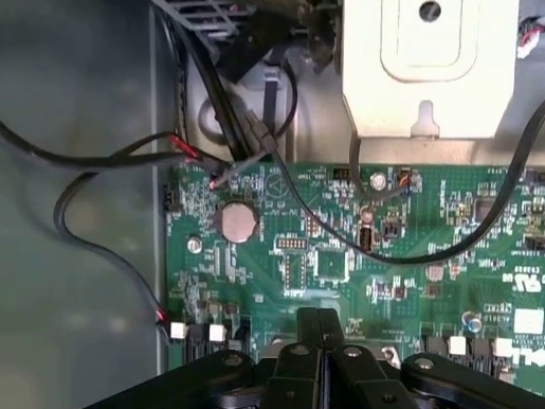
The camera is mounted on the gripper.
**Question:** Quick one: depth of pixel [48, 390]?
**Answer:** 0.143m, roughly.

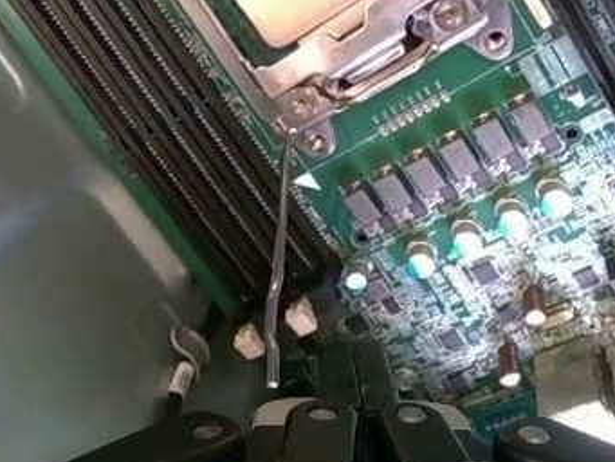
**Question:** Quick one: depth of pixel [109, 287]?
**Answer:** 0.212m, roughly.

